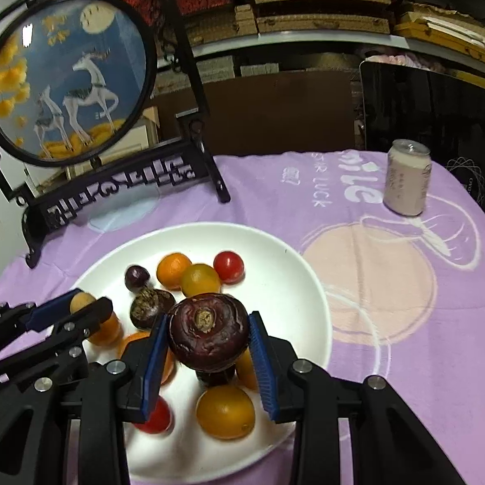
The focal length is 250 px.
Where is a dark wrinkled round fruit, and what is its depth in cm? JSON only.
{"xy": [210, 323], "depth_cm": 11.1}
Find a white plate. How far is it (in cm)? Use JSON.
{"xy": [281, 285], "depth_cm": 22.2}
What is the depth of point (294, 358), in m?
0.085
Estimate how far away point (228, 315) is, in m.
0.113
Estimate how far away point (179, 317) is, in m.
0.115
